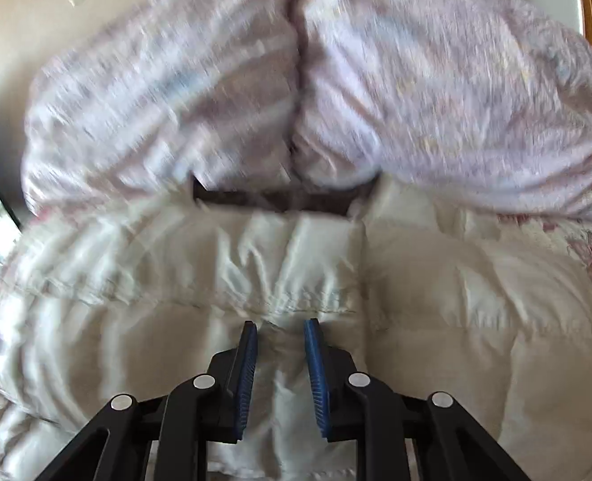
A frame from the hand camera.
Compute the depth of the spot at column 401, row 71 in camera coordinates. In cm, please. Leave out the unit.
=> 23.3
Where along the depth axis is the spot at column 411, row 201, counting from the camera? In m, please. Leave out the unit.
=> 0.224
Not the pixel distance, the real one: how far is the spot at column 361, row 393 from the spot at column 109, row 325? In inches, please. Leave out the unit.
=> 4.8
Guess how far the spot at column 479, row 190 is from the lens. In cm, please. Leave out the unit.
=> 25.9
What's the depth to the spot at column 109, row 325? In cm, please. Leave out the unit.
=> 11.2
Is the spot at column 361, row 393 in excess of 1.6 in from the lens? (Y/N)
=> Y
